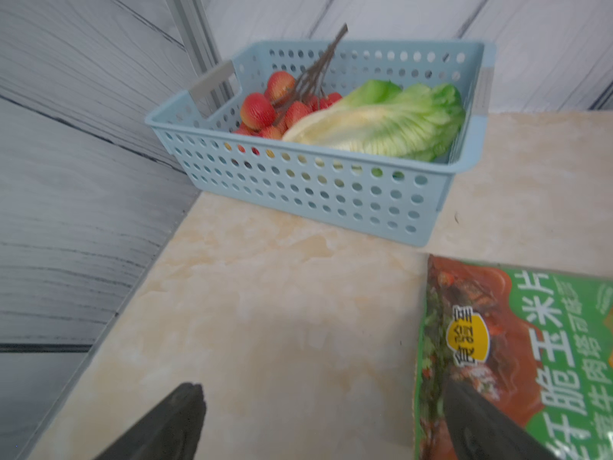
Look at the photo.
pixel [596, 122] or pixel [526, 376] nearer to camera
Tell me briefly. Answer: Pixel [526, 376].
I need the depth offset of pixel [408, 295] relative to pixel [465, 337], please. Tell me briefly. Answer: It's 5.6 cm deeper.
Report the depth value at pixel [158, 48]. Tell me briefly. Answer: Somewhere near 32.6 cm.
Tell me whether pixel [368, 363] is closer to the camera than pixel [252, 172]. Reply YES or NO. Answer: YES
